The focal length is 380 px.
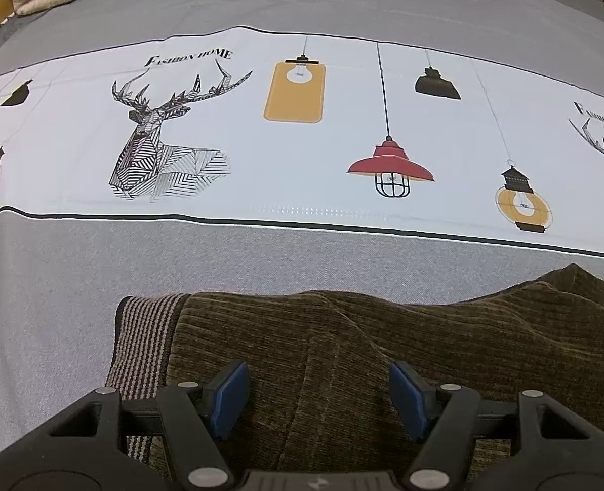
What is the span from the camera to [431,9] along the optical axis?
52.8cm

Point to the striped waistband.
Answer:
(139,344)

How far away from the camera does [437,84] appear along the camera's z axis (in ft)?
1.336

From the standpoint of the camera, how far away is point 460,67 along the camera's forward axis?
43.3 cm

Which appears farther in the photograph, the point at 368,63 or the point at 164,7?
the point at 164,7

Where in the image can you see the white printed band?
(280, 166)

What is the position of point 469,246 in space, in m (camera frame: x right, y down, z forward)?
(0.138, -0.001, 0.291)

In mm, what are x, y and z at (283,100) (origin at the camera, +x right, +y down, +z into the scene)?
(-20, -155, 382)

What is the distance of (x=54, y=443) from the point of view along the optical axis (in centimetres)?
6.0

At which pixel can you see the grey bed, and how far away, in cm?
[29,294], 26.9 cm

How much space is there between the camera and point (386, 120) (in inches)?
14.46

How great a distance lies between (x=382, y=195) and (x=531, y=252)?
0.143 meters

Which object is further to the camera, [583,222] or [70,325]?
[583,222]

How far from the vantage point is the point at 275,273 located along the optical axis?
0.917 feet

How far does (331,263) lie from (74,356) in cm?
21.3

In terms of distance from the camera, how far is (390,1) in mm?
536

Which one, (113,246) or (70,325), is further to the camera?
(113,246)

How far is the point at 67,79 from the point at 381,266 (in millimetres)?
504

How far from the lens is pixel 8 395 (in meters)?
0.223

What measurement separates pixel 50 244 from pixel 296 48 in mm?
365
